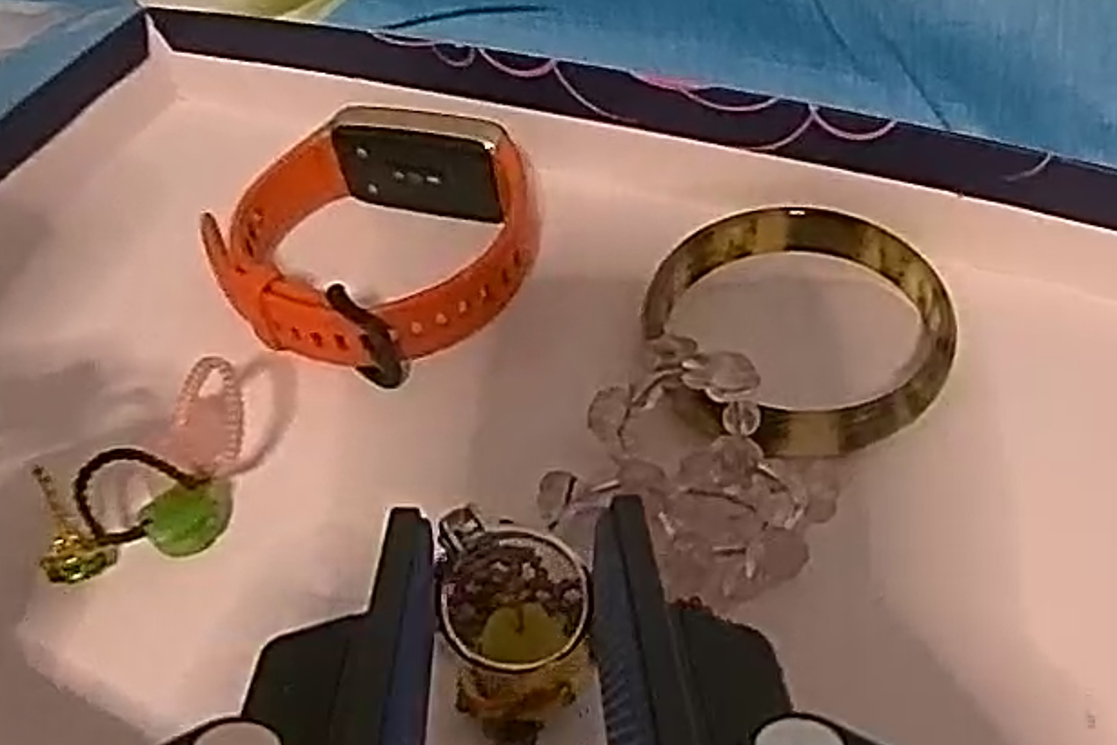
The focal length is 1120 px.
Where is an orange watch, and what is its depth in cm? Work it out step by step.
Location: (413, 162)
Endpoints: (256, 333), (514, 145)
Size in the image = sqrt((514 - 256)**2 + (333 - 145)**2) = 319 px
True size ~ 6.7 cm
Distance = focal length * true size / size in the image = 1120 * 6.7 / 319 = 23.5 cm
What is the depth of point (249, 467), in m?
0.208
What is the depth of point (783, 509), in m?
0.170
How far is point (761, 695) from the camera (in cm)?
8.9
